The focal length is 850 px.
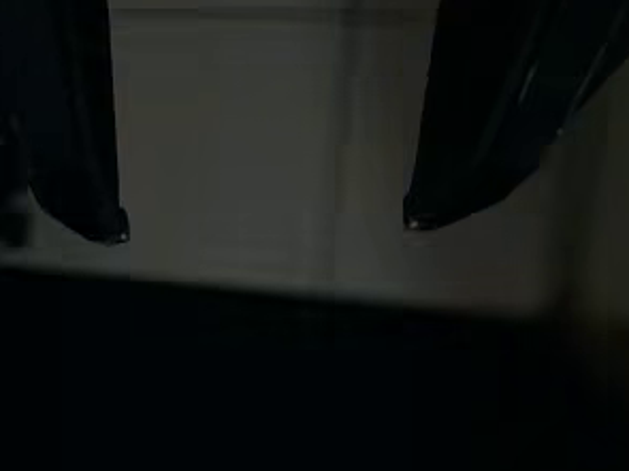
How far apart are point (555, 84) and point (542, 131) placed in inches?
0.41

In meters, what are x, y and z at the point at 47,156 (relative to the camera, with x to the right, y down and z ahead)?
(-0.026, -0.008, 0.081)

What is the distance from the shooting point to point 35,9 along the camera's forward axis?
6.9cm

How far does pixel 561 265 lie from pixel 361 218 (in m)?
0.162

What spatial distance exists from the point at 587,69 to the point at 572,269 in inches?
24.82

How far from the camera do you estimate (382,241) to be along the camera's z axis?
725 mm

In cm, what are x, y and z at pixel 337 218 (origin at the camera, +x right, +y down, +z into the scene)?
(1.9, -1.4, 73.2)

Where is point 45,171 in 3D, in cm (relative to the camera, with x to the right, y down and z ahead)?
(-2.7, -0.7, 8.3)

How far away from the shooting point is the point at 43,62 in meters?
0.072

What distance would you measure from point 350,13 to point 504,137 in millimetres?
642

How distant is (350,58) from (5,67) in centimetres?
66.2

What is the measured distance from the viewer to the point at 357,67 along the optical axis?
0.717m

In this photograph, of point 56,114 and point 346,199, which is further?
point 346,199

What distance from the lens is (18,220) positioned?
31.92 inches

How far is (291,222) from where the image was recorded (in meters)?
0.743

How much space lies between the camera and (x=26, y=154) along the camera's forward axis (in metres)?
0.080

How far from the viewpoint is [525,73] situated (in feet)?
0.301

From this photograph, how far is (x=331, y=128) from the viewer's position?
2.387ft

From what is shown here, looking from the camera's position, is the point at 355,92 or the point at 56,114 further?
the point at 355,92

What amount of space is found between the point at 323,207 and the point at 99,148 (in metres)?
0.652
